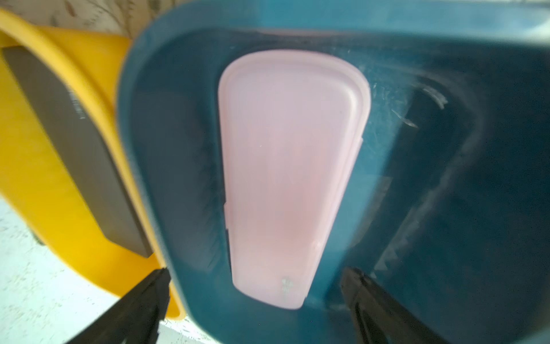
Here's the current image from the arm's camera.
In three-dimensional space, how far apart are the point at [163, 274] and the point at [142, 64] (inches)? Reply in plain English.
Taking depth into account, the point at [163, 274] and the point at [142, 64] are 3.3 inches apart.

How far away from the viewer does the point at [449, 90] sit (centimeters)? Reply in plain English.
The distance between the lens and the point at [449, 90] is 8.4 centimeters.

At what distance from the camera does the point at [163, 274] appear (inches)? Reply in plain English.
Looking through the camera, the point at [163, 274] is about 3.5 inches away.

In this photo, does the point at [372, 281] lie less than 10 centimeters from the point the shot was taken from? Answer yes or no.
Yes

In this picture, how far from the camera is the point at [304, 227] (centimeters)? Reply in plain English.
The point at [304, 227] is at a depth of 12.8 centimeters.

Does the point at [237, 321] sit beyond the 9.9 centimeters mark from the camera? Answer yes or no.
Yes

